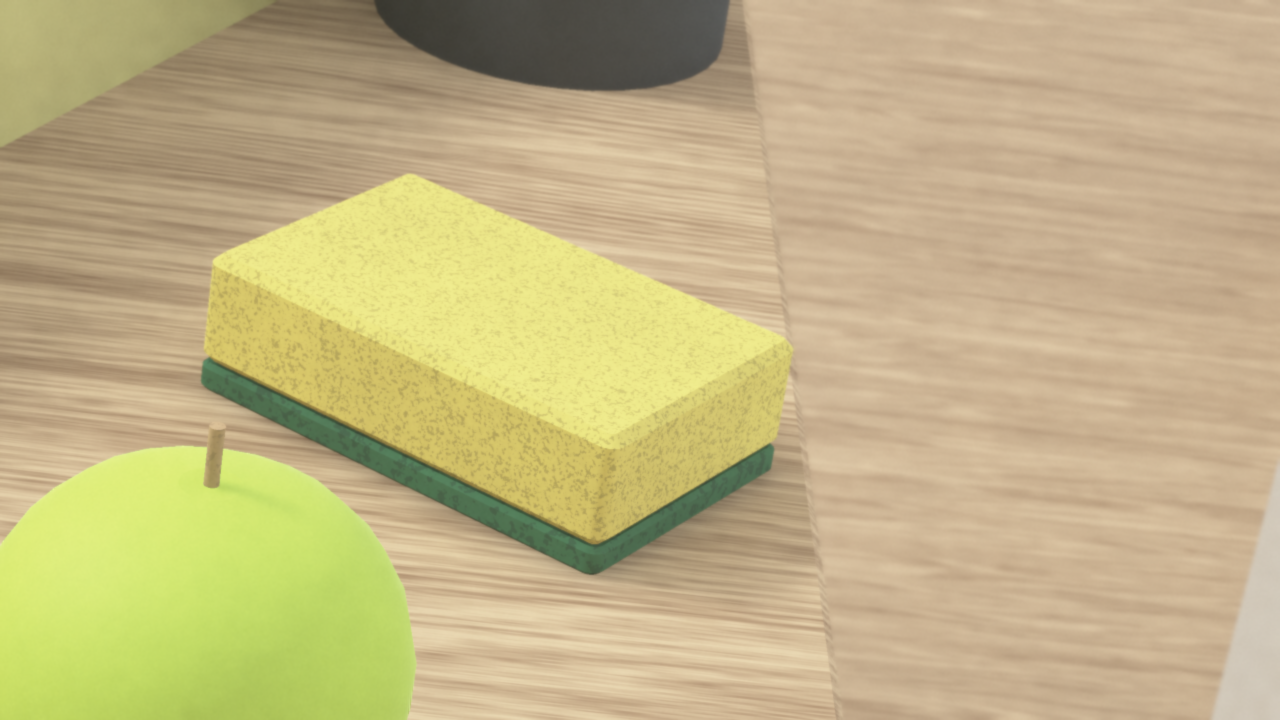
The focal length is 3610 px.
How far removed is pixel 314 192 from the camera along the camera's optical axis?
0.795 meters

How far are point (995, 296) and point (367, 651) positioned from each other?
201.9 centimetres

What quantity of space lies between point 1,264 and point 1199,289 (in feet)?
6.343

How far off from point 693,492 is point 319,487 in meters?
0.140

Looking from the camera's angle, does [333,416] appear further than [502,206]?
No

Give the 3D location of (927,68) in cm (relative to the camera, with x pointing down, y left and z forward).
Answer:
(-23.4, -23.1, 290.1)

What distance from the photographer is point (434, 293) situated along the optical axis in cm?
69.3

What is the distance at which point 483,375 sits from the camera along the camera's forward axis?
667 millimetres

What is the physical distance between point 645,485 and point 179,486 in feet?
0.462

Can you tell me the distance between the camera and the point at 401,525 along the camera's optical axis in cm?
67.2

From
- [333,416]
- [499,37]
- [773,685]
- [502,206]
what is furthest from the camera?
[499,37]

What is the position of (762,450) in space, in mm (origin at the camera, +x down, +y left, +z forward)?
(18, -24, 706)

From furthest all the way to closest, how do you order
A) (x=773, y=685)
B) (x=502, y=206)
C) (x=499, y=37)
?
(x=499, y=37)
(x=502, y=206)
(x=773, y=685)

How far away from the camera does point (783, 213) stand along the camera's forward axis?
261.1 cm

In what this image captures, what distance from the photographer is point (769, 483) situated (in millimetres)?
707

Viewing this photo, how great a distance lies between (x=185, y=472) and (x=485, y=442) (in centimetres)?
12.6

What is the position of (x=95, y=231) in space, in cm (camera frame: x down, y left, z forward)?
(-2.7, 11.5, 76.2)

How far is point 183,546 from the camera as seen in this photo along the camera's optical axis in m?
0.535

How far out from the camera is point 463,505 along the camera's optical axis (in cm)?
67.7

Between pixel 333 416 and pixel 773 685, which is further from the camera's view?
pixel 333 416

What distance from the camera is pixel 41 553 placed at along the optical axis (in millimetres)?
541

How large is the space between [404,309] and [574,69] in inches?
7.51

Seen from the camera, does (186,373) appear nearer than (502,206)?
Yes
